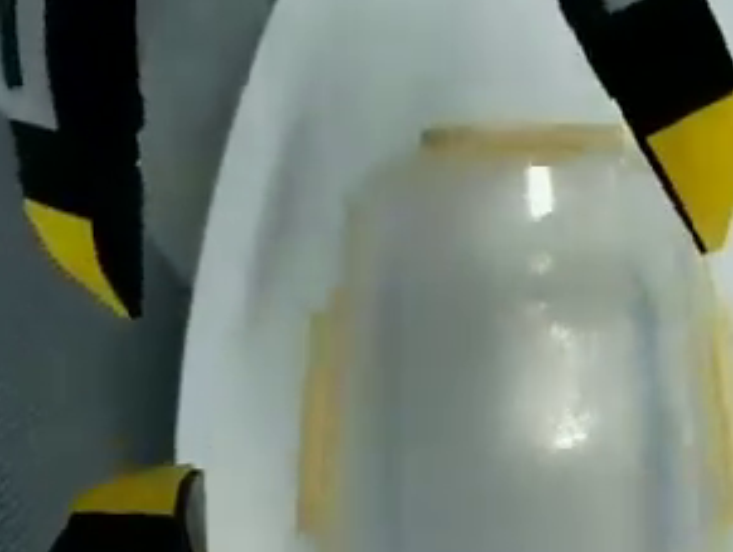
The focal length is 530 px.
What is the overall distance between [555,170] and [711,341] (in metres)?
0.105

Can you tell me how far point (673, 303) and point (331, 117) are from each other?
19.4 centimetres

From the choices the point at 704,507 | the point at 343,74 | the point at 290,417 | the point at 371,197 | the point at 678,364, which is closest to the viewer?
the point at 704,507

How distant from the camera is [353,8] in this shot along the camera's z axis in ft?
1.016

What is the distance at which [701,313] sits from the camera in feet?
0.613

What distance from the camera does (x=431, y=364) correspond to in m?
0.215

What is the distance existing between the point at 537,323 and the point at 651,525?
0.094m

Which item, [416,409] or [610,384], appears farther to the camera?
[416,409]

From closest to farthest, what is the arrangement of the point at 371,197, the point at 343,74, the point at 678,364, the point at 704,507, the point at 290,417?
the point at 704,507, the point at 678,364, the point at 290,417, the point at 371,197, the point at 343,74

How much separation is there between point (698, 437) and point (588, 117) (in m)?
0.159

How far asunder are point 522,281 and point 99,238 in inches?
6.45

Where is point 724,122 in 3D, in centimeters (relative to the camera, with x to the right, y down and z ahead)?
(6.4, -2.8, 7.8)

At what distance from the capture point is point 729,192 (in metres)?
0.089

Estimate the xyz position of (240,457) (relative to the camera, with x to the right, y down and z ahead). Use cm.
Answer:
(-5.9, 8.0, 22.5)

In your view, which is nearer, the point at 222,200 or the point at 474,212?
the point at 474,212

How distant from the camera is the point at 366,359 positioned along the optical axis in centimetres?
22.3

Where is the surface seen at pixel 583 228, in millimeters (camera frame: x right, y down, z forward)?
(93, -20, 216)

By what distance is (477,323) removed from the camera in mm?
215

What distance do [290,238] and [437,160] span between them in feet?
0.261

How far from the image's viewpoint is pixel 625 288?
0.201 meters

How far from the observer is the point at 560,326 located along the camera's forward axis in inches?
8.04

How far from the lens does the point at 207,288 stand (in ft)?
0.852

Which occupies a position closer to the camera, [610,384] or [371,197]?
[610,384]
